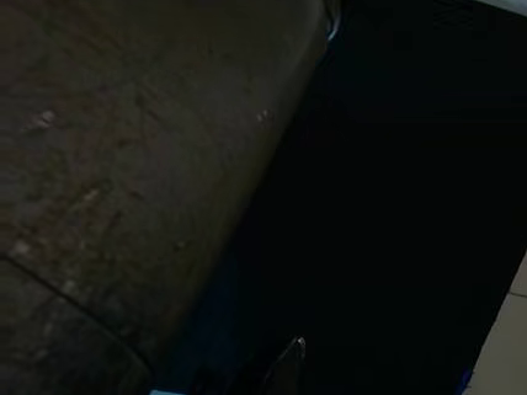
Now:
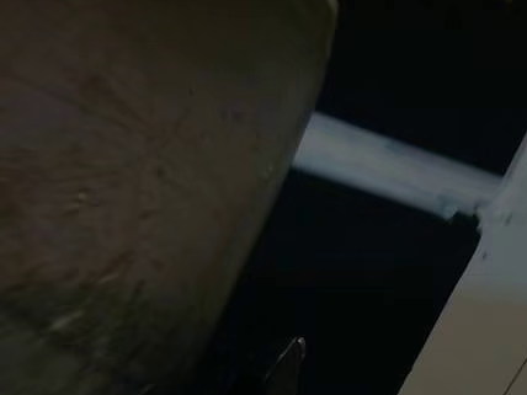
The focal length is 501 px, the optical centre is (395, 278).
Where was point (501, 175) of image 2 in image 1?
out of view
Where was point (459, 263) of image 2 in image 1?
out of view
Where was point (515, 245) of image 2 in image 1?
out of view
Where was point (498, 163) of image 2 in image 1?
out of view
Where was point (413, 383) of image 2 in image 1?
out of view
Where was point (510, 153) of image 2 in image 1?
out of view
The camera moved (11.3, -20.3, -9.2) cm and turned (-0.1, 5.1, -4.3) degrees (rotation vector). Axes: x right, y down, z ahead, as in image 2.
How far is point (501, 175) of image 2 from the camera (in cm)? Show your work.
In image 1: out of view, so can't triangulate
Depth ≈ 72.1 cm
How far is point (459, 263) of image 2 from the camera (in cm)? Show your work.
In image 1: out of view, so can't triangulate
Depth ≈ 77.7 cm
